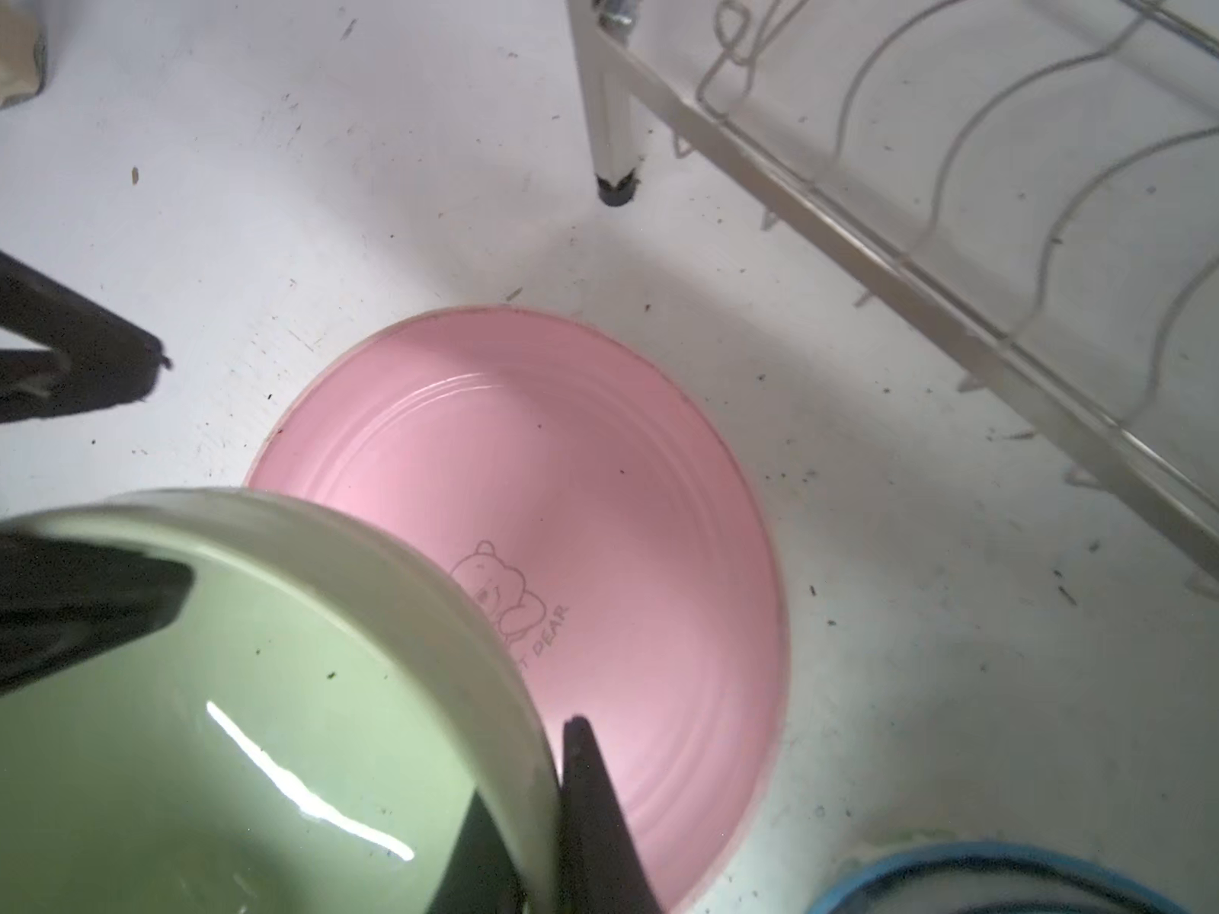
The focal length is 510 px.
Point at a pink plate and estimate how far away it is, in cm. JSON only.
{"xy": [493, 433], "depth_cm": 19.7}
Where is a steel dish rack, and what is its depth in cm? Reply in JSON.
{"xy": [1021, 160], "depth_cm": 18.6}
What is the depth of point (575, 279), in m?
0.22
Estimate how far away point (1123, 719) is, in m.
0.17
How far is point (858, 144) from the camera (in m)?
0.20
